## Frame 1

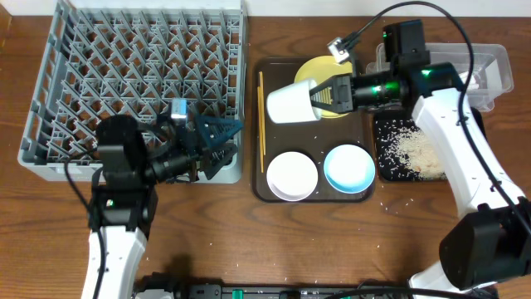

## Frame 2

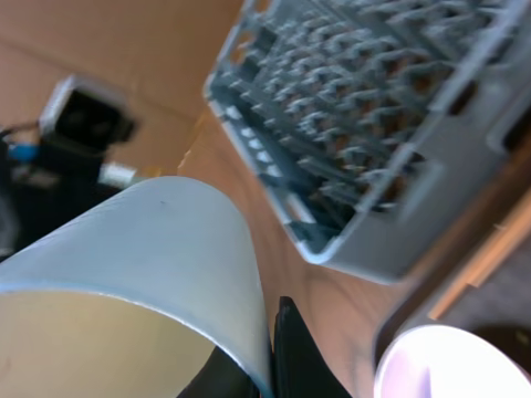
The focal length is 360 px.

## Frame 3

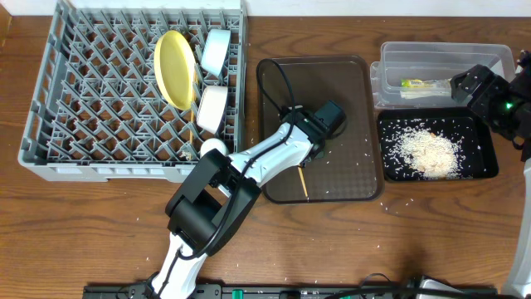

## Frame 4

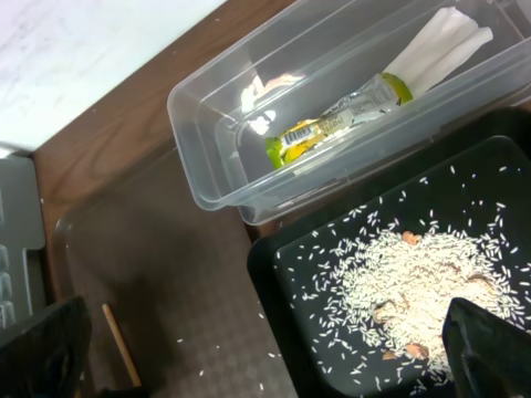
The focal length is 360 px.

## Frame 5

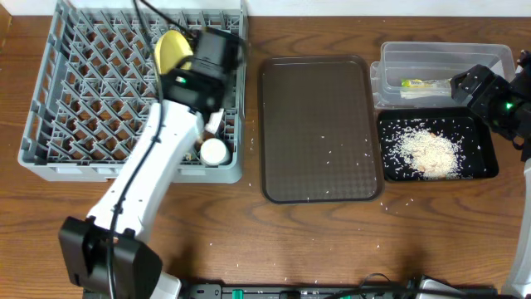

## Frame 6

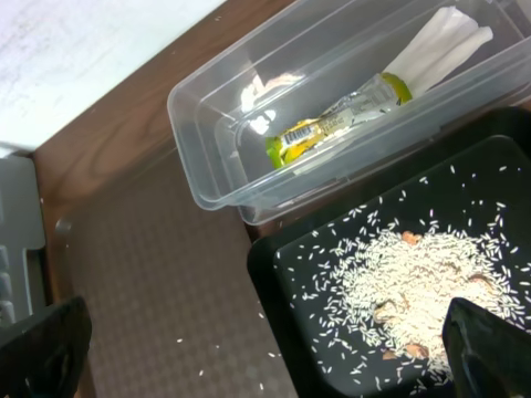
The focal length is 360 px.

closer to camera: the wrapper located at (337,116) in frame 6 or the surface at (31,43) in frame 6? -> The wrapper located at (337,116) in frame 6
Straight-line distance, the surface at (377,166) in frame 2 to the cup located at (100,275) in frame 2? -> About 37.5 cm
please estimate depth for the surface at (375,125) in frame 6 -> About 25.8 cm
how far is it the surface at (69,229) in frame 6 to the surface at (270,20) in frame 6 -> About 41.0 cm
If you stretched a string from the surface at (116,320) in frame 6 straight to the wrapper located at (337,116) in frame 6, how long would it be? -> About 36.8 cm
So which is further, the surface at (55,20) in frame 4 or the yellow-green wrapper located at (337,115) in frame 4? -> The surface at (55,20) in frame 4
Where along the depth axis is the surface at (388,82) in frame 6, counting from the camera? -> About 31.4 cm
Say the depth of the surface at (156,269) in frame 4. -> About 44.0 cm
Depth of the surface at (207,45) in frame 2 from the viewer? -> About 81.7 cm
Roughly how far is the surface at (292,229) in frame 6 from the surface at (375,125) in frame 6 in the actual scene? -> About 14.5 cm
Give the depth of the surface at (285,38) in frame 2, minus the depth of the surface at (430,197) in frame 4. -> 32.0 cm
